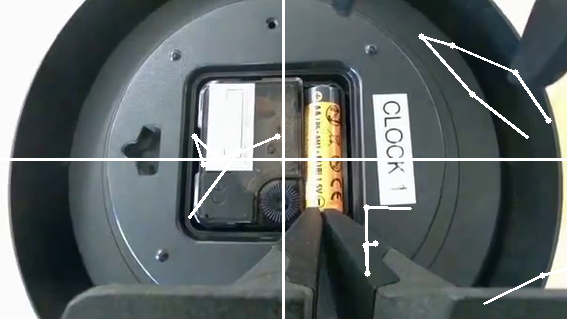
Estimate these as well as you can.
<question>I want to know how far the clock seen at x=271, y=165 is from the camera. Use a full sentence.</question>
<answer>The camera is separated from the clock seen at x=271, y=165 by 107 mm.</answer>
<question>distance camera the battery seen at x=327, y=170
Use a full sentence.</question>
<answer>The distance between the lens and the battery seen at x=327, y=170 is 104 mm.</answer>
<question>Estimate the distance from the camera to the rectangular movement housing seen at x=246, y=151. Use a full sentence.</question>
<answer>The distance between the lens and the rectangular movement housing seen at x=246, y=151 is 108 mm.</answer>
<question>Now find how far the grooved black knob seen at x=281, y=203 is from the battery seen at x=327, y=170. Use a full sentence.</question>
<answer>distance from the battery seen at x=327, y=170 to the grooved black knob seen at x=281, y=203 is roughly 19 mm</answer>
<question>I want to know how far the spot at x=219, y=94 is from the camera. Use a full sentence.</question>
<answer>Along the camera's viewing axis, the spot at x=219, y=94 is 114 mm out.</answer>
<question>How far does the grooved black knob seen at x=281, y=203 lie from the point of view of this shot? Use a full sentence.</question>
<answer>As far as I can tell, the grooved black knob seen at x=281, y=203 is 104 mm from the camera.</answer>
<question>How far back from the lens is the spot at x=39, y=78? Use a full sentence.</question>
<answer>As far as I can tell, the spot at x=39, y=78 is 119 mm from the camera.</answer>
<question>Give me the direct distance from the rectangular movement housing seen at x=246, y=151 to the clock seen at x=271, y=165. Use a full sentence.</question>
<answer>The Euclidean distance from the rectangular movement housing seen at x=246, y=151 to the clock seen at x=271, y=165 measures 10 mm.</answer>
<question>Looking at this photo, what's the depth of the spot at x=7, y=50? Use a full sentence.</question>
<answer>The camera is separated from the spot at x=7, y=50 by 171 mm.</answer>
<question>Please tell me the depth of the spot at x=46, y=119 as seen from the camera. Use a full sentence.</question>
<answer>The spot at x=46, y=119 sits 121 mm from the camera.</answer>
